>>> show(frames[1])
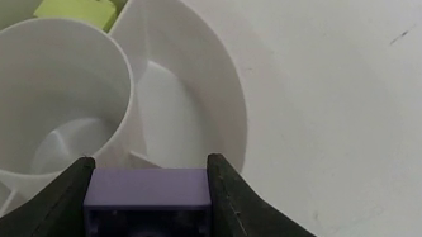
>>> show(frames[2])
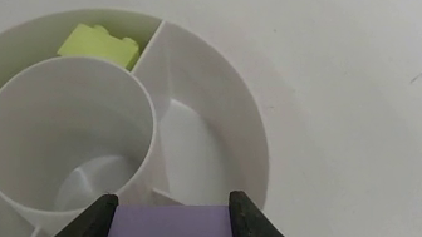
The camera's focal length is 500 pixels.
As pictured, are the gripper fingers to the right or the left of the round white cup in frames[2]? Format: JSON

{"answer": "right"}

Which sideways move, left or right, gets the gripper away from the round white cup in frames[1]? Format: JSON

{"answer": "right"}

